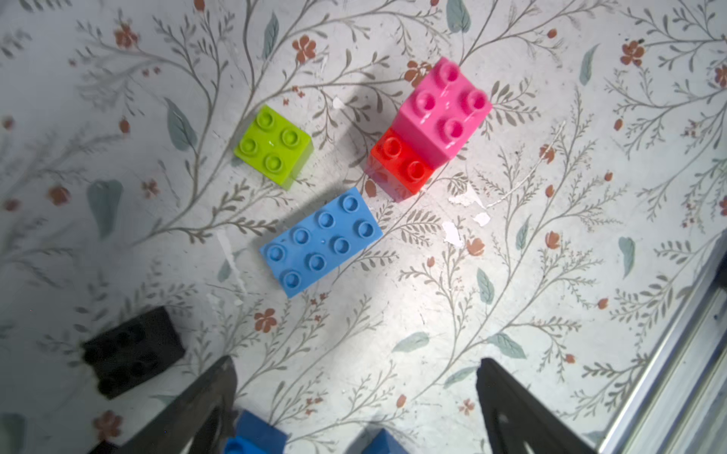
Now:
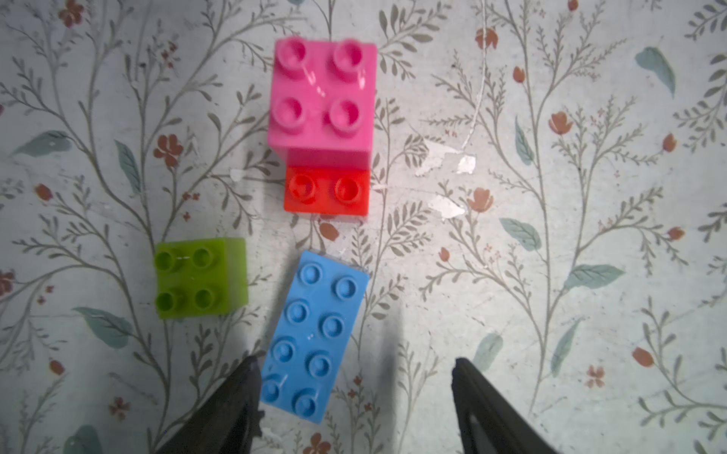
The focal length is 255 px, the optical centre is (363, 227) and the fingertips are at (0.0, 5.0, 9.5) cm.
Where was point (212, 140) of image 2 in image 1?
[337, 68]
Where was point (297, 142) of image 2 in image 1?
[415, 121]
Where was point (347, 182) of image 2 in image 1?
[418, 167]
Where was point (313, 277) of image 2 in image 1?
[350, 207]
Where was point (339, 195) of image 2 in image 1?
[409, 170]
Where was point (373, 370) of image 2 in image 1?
[337, 298]
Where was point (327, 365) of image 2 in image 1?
[322, 266]
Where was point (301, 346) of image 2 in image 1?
[313, 243]
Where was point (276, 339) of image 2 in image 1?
[300, 226]
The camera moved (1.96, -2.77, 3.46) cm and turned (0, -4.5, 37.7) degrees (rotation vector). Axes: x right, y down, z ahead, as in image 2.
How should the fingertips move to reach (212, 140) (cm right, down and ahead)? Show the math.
Same point in image 1: (337, 68)
Lens distortion: small, but non-square pixels can throw off triangulation
Estimated depth: about 13.5 cm
Right of the camera: about -8.0 cm
Down from the camera: about -4.3 cm
Offset = (right, down, depth) - fingertips = (-8.0, -4.3, 13.5) - (0.0, 5.0, 9.5) = (-8.0, -9.3, 4.0) cm
Between the fingers? no
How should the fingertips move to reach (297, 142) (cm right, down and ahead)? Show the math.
Same point in image 1: (415, 121)
Lens distortion: small, but non-square pixels can throw off triangulation
Estimated depth: about 7.6 cm
Right of the camera = (x - centre x) * depth / focal length = (297 - 363) * 7.6 / 255 = -2.0 cm
Down from the camera = (y - centre y) * depth / focal length = (142 - 227) * 7.6 / 255 = -2.5 cm
Offset = (right, down, depth) - fingertips = (-2.0, -2.5, 7.6) - (0.0, 5.0, 9.5) = (-2.0, -7.5, -1.9) cm
Between the fingers? no
